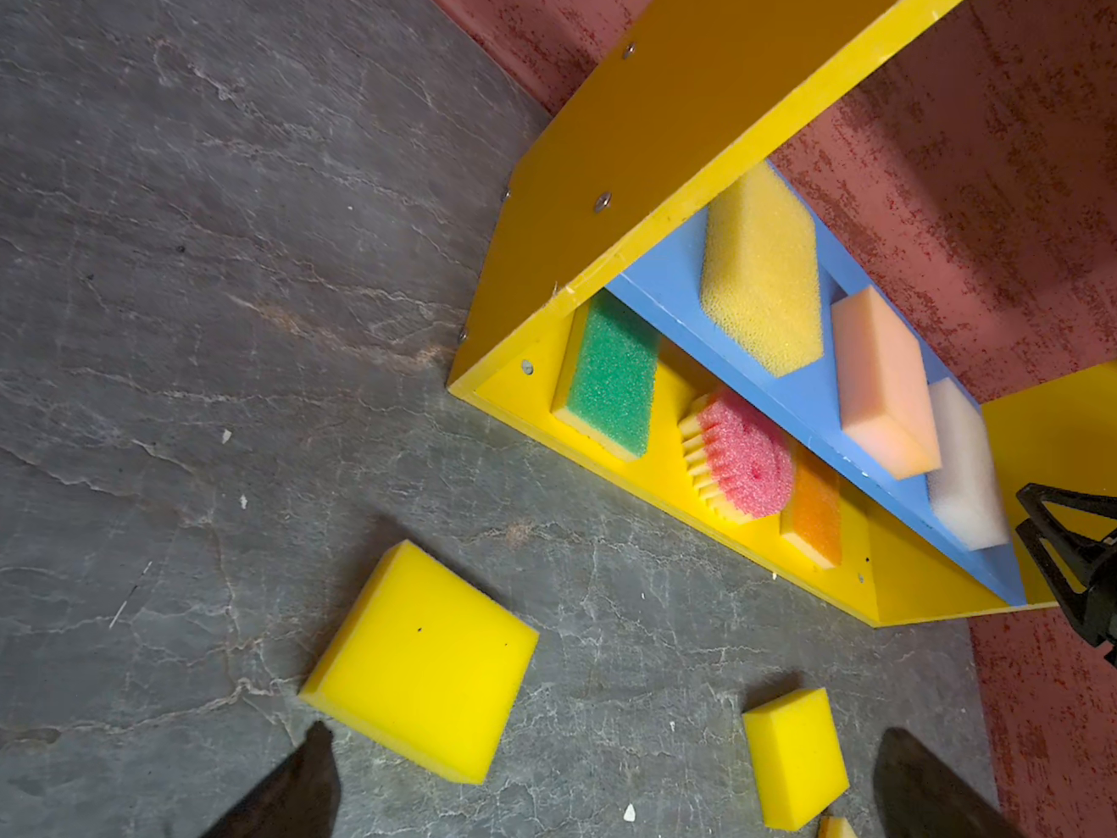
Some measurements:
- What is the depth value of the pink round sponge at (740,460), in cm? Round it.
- About 44 centimetres
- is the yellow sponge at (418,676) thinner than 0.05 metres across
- No
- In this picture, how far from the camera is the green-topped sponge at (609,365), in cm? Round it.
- About 40 centimetres
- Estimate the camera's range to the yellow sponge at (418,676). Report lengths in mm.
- About 253 millimetres
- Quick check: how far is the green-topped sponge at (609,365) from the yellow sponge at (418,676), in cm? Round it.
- About 22 centimetres
